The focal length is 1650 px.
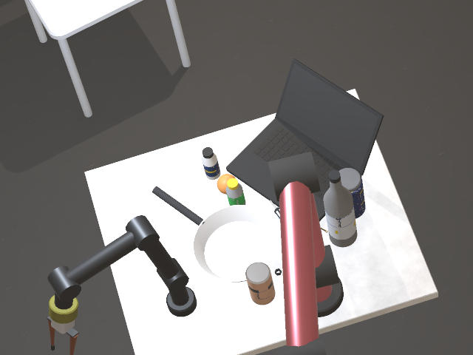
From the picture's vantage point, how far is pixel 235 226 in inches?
177.46

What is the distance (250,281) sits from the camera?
427.5 centimetres

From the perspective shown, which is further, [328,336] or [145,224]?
[328,336]

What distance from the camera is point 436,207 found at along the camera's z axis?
17.174 feet

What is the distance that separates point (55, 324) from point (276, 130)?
91.0 centimetres

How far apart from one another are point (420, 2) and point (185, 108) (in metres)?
0.895

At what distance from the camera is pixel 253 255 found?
14.601 ft

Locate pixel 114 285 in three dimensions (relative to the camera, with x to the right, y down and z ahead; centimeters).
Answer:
(-38.8, 34.4, 523.2)

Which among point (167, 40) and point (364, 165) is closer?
point (364, 165)

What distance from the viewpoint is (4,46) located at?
5.820 meters

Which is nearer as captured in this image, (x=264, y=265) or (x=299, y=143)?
(x=264, y=265)

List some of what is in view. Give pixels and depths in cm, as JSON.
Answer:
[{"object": "pan", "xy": [230, 239], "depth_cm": 448.8}]

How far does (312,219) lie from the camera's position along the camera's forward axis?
411.5 cm

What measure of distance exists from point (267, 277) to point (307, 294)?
38.3 cm

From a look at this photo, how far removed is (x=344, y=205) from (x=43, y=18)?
1460 millimetres

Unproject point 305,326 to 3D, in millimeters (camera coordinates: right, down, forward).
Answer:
(162, 349, 3864)

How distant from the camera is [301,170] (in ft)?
13.203

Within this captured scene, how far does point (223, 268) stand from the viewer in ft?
14.568
